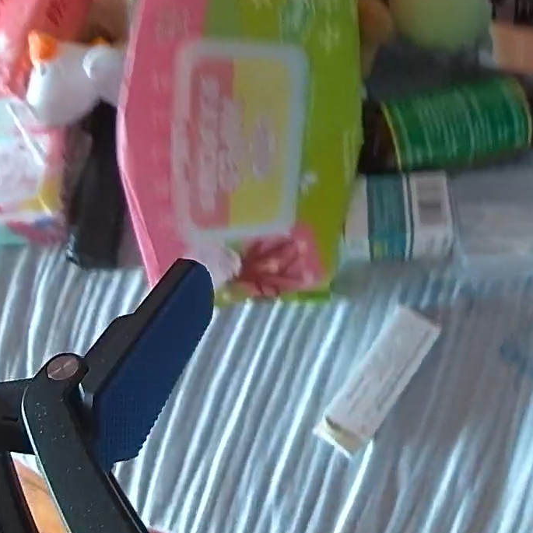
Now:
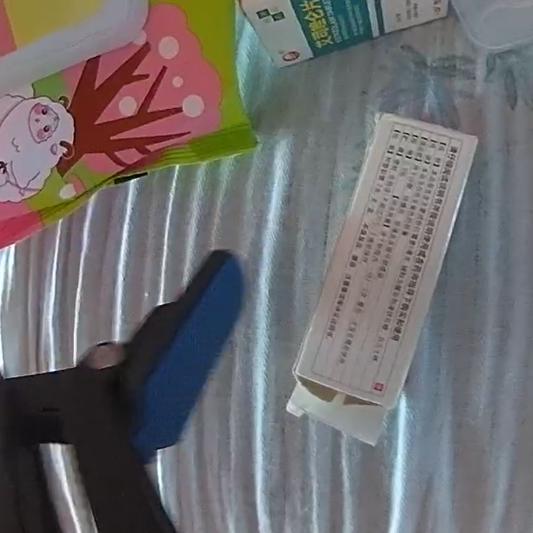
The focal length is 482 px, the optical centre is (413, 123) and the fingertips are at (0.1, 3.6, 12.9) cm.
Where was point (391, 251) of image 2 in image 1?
[386, 371]
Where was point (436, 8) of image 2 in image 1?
[442, 253]
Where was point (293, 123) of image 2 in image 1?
[351, 294]
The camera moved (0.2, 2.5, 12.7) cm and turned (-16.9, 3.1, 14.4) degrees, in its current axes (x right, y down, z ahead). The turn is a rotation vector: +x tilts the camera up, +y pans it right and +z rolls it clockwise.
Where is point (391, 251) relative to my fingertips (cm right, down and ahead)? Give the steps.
Match in image 1: (386, 371)
Lens distortion: too large to triangulate
Depth: about 11.1 cm
Right of the camera = (x - centre x) * depth / focal length = (391 - 413) * 11.1 / 482 = -0.5 cm
Down from the camera = (y - centre y) * depth / focal length = (251 - 123) * 11.1 / 482 = 2.9 cm
From the fingertips = (right, down, depth) - fingertips = (-0.5, 2.9, 11.1) - (0.1, 3.6, 12.9) = (-0.6, -0.7, -1.8) cm
Between the fingers? maybe
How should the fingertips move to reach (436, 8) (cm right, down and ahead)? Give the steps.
Match in image 1: (442, 253)
Lens distortion: too large to triangulate
Depth: about 14.1 cm
Right of the camera = (x - centre x) * depth / focal length = (436 - 413) * 14.1 / 482 = 0.7 cm
Down from the camera = (y - centre y) * depth / focal length = (8 - 123) * 14.1 / 482 = -3.4 cm
From the fingertips = (right, down, depth) - fingertips = (0.7, -3.4, 14.1) - (0.1, 3.6, 12.9) = (0.6, -7.0, 1.2) cm
Between the fingers? no
